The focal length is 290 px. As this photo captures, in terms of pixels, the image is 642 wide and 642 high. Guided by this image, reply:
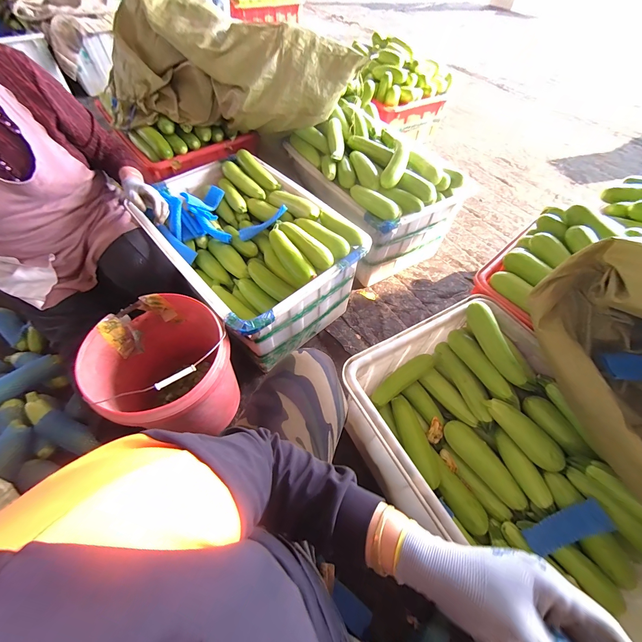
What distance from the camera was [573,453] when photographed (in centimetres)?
65.0

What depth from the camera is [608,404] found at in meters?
0.532

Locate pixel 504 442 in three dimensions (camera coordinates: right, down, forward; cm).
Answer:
(45.2, 29.9, 71.6)

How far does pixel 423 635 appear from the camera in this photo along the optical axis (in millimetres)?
658

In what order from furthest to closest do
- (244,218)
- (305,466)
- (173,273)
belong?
(244,218)
(173,273)
(305,466)

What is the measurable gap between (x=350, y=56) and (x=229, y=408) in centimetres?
115.1

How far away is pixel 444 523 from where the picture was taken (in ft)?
1.552

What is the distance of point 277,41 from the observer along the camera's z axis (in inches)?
35.60

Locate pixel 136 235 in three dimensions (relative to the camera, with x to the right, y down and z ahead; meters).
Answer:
(-0.538, -0.248, 0.846)

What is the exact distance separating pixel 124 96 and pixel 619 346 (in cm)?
166.1

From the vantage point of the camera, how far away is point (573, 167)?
1837mm

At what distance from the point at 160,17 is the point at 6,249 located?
855 millimetres

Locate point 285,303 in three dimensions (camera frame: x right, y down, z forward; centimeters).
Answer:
(-9.0, -4.4, 74.6)

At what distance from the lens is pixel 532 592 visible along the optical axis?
23.2cm

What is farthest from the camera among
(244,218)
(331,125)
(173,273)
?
(331,125)

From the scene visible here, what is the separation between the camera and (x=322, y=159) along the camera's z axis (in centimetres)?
112.4

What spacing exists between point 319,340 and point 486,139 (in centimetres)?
202.3

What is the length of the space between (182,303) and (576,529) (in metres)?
1.047

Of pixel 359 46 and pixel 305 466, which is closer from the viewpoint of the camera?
pixel 305 466

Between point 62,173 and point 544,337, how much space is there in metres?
1.238

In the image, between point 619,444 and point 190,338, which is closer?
point 619,444

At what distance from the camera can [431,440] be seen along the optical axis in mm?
797

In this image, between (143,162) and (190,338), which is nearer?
(190,338)
